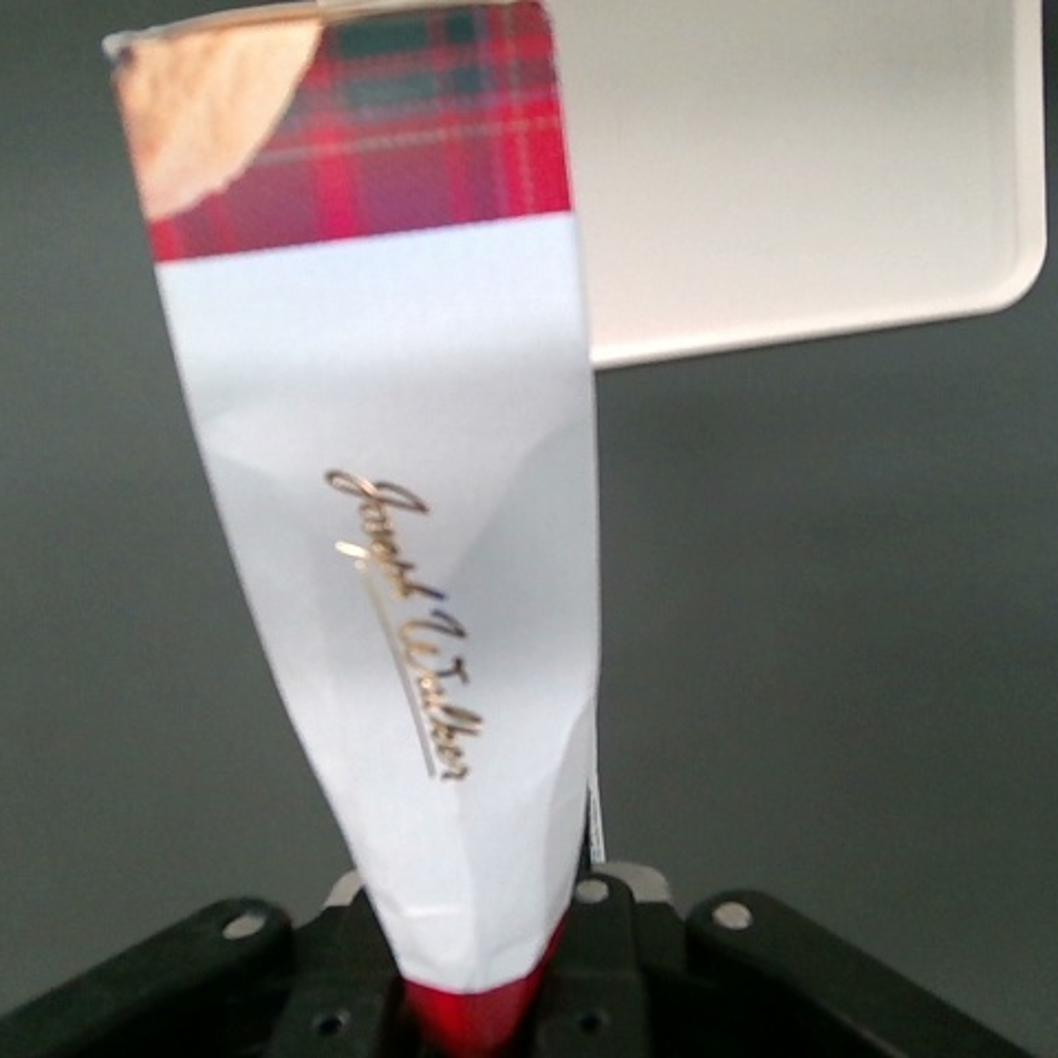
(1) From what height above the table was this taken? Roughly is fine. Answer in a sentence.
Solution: The camera is at 50 cm.
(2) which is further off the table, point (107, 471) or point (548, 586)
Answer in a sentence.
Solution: Point (548, 586) is higher.
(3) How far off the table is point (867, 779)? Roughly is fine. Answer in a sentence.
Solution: It's 0 cm up.
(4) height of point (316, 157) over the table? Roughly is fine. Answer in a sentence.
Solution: Its height is 42 cm.
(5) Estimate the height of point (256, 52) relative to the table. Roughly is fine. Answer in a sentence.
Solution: It's 42 cm up.
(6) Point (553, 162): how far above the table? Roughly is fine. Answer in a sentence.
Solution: Its height is 41 cm.
